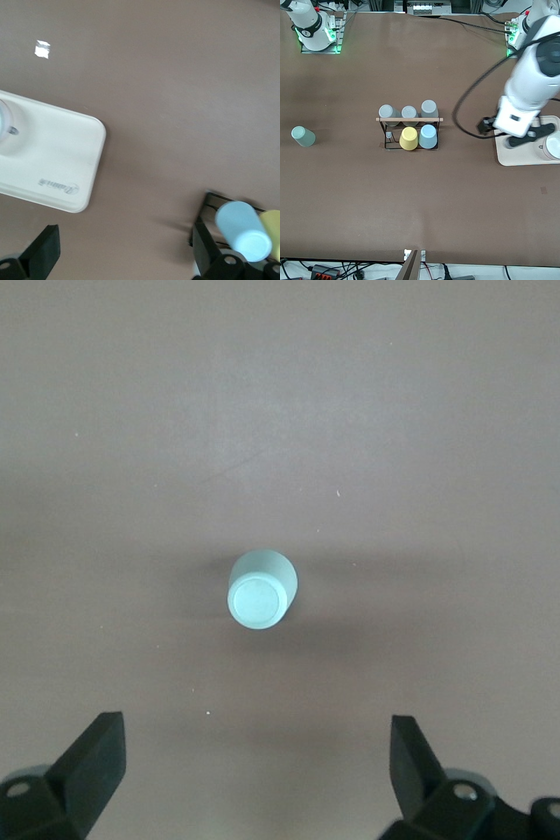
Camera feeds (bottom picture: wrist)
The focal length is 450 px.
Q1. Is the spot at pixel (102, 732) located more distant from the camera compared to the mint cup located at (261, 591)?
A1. no

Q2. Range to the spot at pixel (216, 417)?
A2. 479 mm

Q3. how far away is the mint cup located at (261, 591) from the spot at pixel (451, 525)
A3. 225 mm

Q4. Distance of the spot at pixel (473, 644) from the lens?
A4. 512 mm

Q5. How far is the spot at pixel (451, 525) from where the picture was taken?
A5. 489 mm

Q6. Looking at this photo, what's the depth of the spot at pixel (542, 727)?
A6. 526 mm

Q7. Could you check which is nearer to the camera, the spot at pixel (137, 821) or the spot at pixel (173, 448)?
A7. the spot at pixel (173, 448)

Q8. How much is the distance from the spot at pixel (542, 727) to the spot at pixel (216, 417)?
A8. 521 mm

